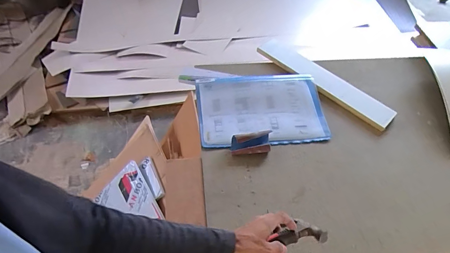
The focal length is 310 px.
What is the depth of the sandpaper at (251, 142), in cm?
78.8
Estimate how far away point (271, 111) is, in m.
0.865
